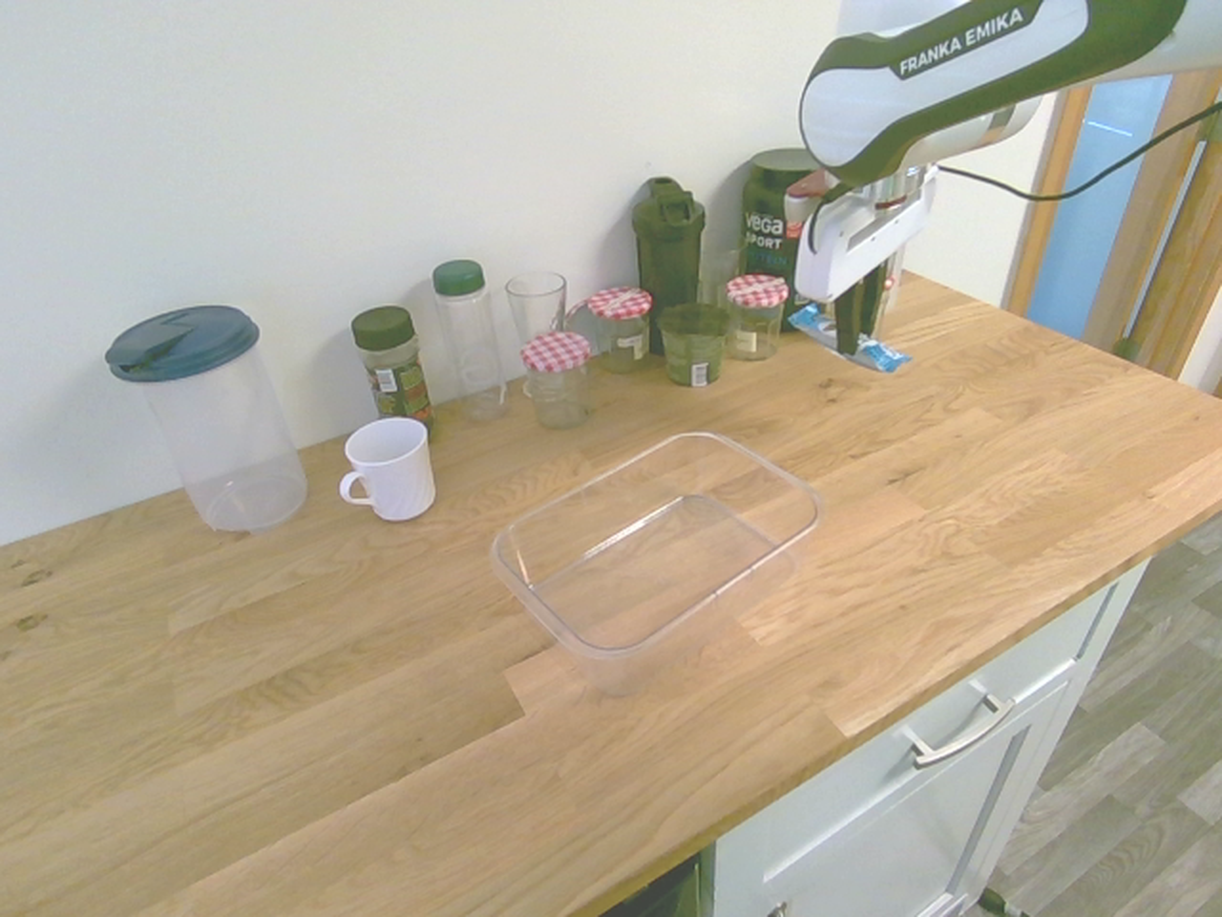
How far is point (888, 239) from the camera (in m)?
0.728
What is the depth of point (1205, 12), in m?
0.356
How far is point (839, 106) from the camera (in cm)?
52.1
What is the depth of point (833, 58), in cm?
52.5
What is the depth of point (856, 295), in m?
0.744
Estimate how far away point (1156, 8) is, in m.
0.363
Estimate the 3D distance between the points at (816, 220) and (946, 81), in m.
0.195
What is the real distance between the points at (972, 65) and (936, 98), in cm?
2.9
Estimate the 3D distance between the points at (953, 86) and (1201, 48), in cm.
12.0
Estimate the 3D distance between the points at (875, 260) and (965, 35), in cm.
30.0
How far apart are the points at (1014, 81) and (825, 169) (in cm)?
15.7
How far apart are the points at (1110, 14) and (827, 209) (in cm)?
28.8
